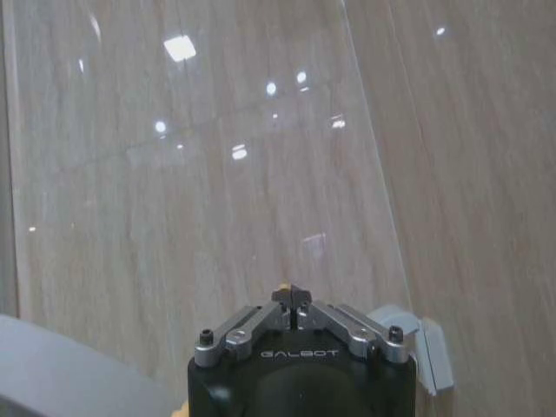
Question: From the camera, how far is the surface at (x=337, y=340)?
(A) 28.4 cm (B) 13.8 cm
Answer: (B)

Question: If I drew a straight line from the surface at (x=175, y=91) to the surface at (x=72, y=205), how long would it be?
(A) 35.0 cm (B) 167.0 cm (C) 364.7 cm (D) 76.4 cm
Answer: (A)

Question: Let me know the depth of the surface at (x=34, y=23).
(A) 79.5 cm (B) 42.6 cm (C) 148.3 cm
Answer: (A)

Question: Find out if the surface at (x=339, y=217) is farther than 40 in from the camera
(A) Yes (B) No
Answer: (B)

